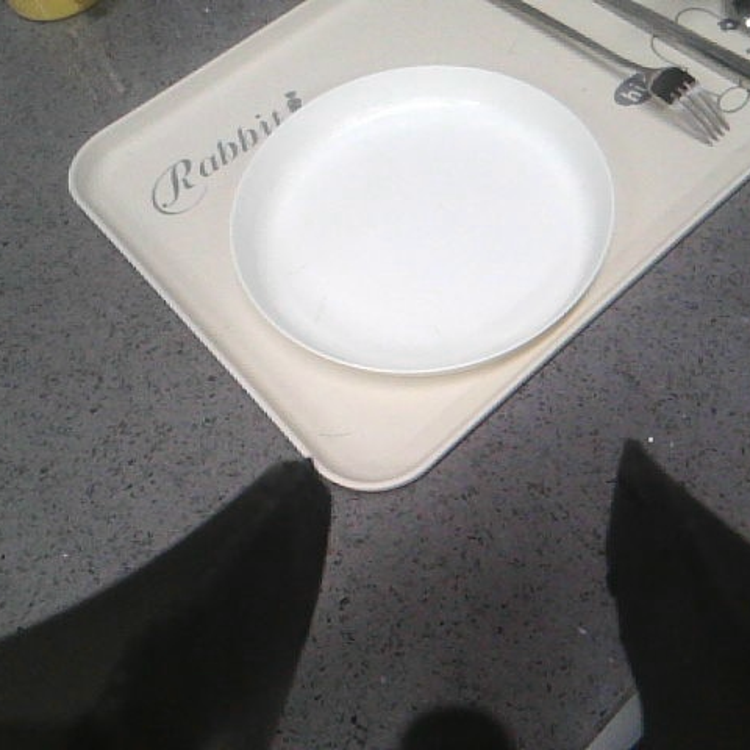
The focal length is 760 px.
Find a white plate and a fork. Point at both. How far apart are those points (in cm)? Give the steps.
White plate: at (424, 217), depth ≈ 38.5 cm
Fork: at (671, 85), depth ≈ 40.2 cm
Offset across the image ≈ 14.7 cm
Depth offset = 40.2 − 38.5 = 1.7 cm
Distance = √(offset across the image² + depth offset²) = √(14.7² + 1.7²) = 14.8 cm
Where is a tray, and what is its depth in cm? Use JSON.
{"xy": [157, 175], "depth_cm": 41.4}
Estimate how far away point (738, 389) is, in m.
0.334
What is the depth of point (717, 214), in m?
0.379
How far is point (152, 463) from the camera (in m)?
0.336
